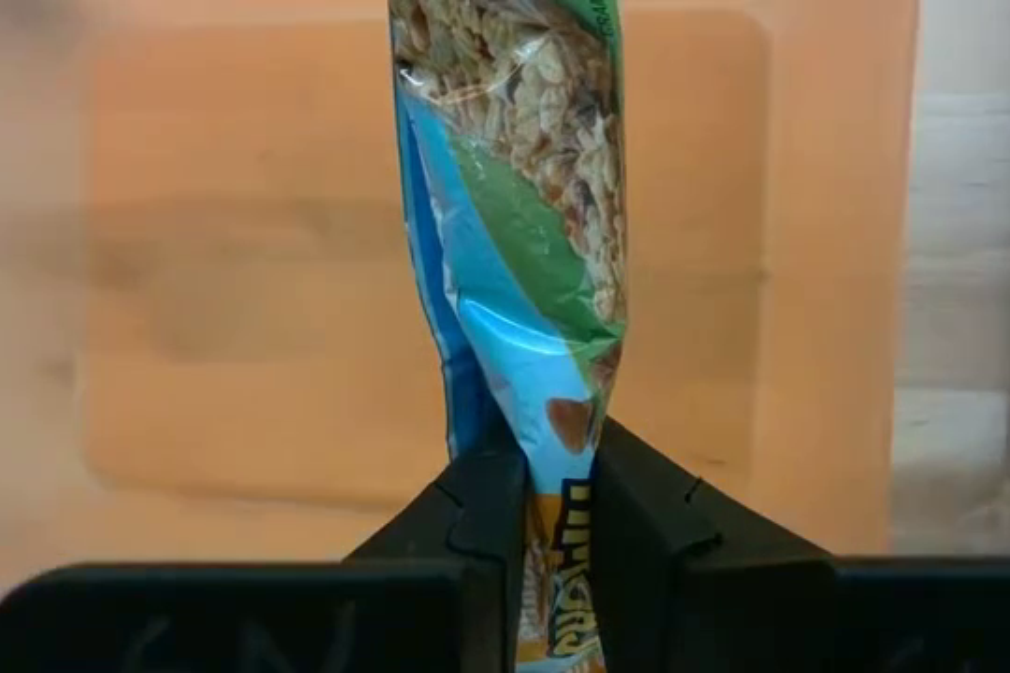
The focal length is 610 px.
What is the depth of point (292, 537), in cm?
21.0
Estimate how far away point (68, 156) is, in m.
0.22
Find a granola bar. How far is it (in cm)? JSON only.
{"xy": [515, 281], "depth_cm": 8.4}
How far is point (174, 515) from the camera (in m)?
0.22
